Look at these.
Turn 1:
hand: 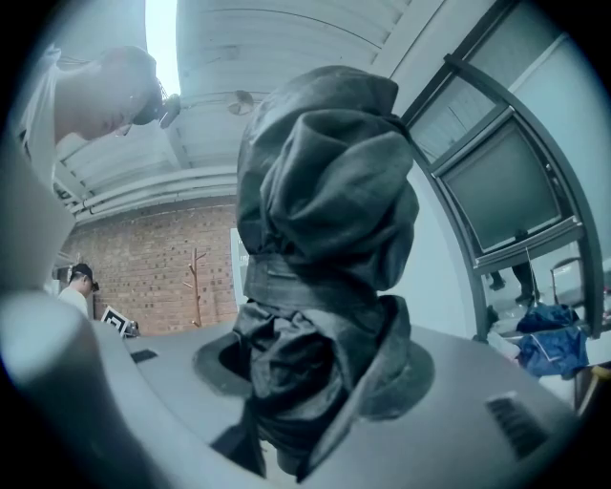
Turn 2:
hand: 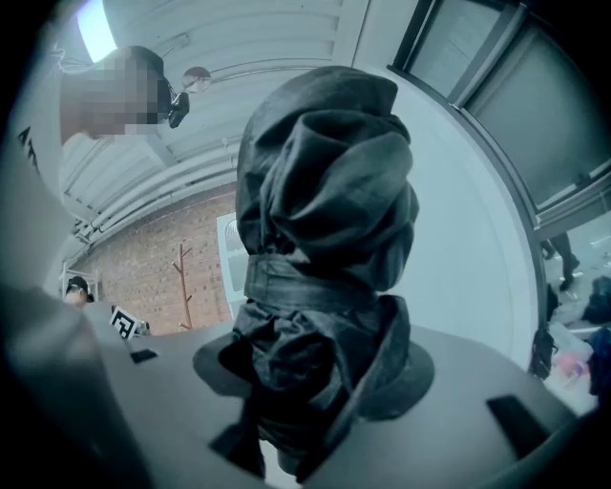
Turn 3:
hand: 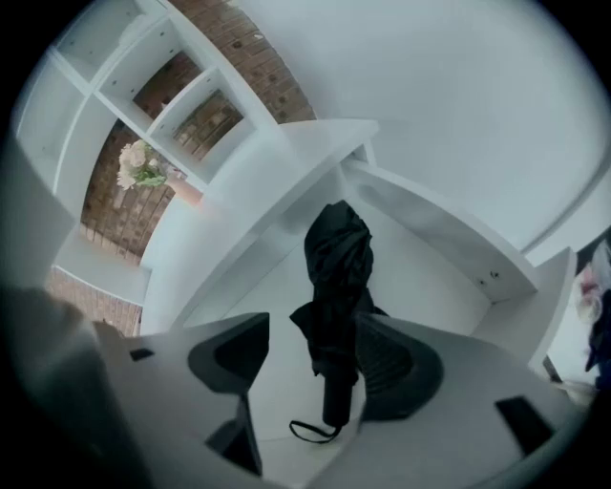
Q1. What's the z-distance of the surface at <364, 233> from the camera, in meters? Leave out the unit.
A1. 0.15

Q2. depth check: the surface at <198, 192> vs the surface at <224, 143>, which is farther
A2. surface at <224, 143>

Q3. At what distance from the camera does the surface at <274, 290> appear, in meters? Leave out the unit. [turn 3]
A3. 0.26

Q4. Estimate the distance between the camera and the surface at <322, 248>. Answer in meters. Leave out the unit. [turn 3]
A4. 0.15

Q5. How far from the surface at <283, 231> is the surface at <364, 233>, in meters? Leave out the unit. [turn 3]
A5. 0.14

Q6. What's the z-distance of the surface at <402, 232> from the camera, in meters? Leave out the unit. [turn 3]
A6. 0.21

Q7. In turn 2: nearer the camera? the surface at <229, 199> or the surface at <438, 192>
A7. surface at <438, 192>

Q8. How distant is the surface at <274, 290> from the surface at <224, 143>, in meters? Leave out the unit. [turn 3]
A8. 0.60

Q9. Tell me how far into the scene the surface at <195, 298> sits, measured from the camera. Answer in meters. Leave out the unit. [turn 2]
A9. 1.09

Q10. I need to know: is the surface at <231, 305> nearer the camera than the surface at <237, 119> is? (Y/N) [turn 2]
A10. Y.

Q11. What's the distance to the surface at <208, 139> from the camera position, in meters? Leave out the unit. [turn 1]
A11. 1.19

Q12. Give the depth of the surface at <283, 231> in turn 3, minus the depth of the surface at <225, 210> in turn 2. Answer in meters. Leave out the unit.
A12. -1.13

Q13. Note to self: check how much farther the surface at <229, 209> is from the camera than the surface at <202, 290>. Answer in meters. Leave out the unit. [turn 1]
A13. 0.37

